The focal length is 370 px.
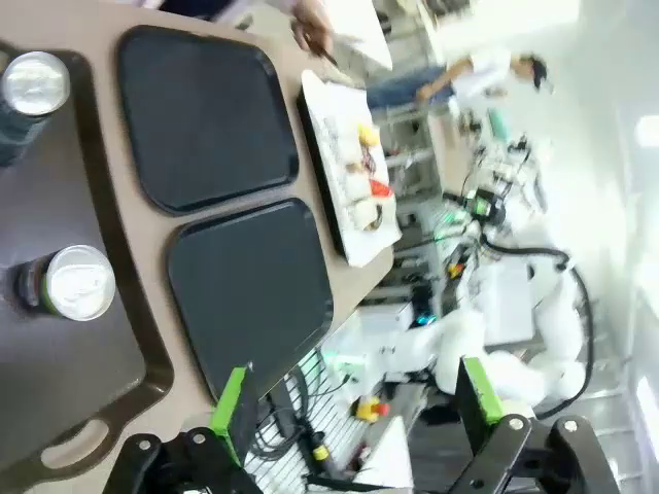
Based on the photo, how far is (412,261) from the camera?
2.498 metres

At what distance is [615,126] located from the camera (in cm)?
288.4

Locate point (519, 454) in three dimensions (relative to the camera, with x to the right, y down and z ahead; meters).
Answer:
(0.046, 0.047, 0.077)

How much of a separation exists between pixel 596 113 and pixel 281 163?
150.78 inches

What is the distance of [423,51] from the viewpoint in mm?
2927

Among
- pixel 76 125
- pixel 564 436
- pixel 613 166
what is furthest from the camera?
pixel 613 166

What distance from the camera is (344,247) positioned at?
32.02 inches

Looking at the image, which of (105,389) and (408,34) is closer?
(105,389)

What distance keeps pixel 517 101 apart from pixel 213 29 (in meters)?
3.628

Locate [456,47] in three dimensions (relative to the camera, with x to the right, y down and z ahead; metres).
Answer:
(1.228, -2.243, 3.237)

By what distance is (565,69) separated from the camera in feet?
9.466

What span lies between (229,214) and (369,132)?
49.6 centimetres

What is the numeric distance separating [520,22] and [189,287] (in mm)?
4011

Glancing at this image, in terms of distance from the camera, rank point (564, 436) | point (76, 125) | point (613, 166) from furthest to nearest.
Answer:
1. point (613, 166)
2. point (76, 125)
3. point (564, 436)

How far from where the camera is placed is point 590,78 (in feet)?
9.172

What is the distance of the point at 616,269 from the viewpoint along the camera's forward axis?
339.2 cm

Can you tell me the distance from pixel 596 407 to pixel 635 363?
0.646 meters

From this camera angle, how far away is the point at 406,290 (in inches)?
98.76

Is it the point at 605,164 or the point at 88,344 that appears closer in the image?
the point at 88,344

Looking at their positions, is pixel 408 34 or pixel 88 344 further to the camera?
pixel 408 34

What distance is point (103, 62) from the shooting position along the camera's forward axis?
1.071 ft

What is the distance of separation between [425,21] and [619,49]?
189.3 centimetres

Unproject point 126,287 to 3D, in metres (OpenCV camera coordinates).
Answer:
(-0.223, 0.023, 0.351)
